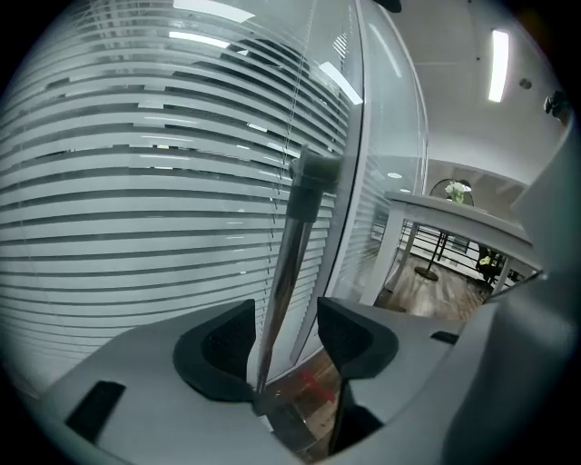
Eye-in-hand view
1. The spot at [322, 151] is how far from the dustpan handle at pixel [291, 264]? Roughly is fine.
232 mm
2. I'd like the distance from the camera to the dustpan handle at pixel [291, 264]. Roughly is fine.
80 mm
3. How far is the spot at [413, 281] from where the picture was taken? Roughly is fine.
1273 mm
4. Please determine how far apart the spot at [275, 212] and the spot at [261, 252] are. Roughly is fine.
64 mm
5. how far is it the spot at [398, 129] to the spot at [413, 281]
Roughly is fine.
1701 mm
6. What's the distance to the spot at [398, 129] from the camera position? Roughly is fine.
410 mm
7. I want to know how far the spot at [322, 151] is from the camera. Roughly is fine.
226 mm
8. Is the camera more than 500 mm away from the spot at [275, 212]?
no
